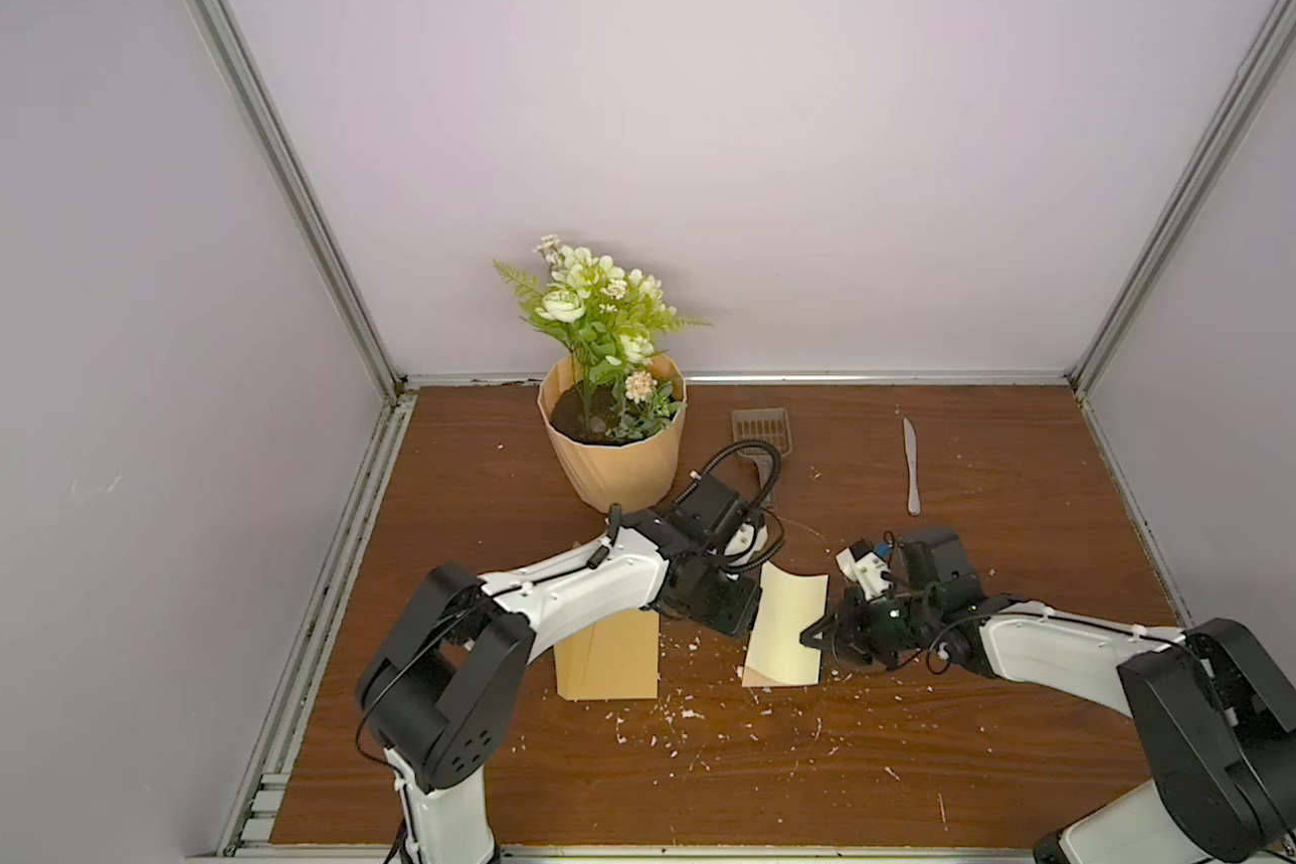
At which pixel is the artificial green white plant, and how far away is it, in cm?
(612, 330), 87.8 cm
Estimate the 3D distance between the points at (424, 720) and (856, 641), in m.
0.472
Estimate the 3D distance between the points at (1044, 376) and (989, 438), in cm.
19.5
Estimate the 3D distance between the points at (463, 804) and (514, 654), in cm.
19.1
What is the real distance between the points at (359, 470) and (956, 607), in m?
0.943
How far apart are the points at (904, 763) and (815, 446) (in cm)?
46.9
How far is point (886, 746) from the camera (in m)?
0.858
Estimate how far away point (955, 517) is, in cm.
106.1
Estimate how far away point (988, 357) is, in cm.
124.3
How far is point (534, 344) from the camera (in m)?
0.912
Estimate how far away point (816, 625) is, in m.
0.882
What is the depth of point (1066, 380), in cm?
127.6
